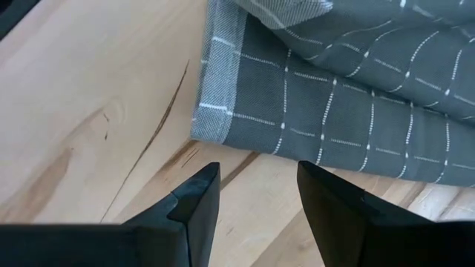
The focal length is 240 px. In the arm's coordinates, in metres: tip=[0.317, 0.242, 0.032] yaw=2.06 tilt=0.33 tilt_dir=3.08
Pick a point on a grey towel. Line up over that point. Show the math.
Grey towel: at (337, 87)
Spot straight below the gripper: (243, 159)
Error right in the image: about 0.054 m
Error up in the image: about 0.042 m
Image right, in the arm's axes = (cos(yaw), sin(yaw)) = (cos(2.06), sin(2.06)) = (-0.470, 0.883)
Image up, in the arm's axes = (-sin(yaw), cos(yaw)) = (-0.883, -0.470)
Move = error right * image right + error up * image up = 0.054 * (-0.470, 0.883) + 0.042 * (-0.883, -0.470) = (-0.062, 0.028) m
Goal = tip + move = (0.317, 0.242) + (-0.062, 0.028) = (0.255, 0.270) m
Distance to move = sqrt((-0.062)^2 + 0.028^2) = 0.068 m
Lined up before the move (within 0.02 m)? 0.068 >= 0.02, so no
